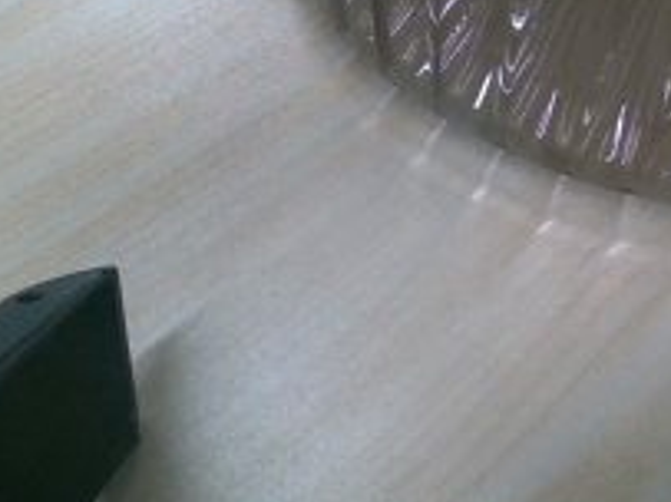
**What depth does the camera see point (209, 57) at?**
approx. 0.130 meters

**I need to know if point (272, 490) is closer than 0.04 meters to the camera. Write 1 for yes and 0 for no.**
0

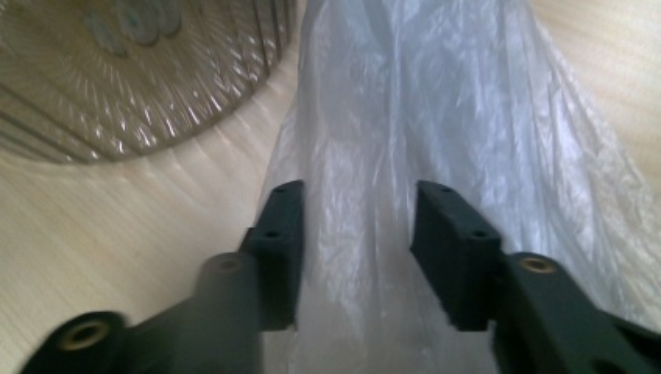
**What depth does the camera see point (374, 328) at?**
approx. 0.092 meters

**I need to know if point (321, 84) is closer than 0.1 meters to the camera. Write 1 for yes and 0 for no.**
0

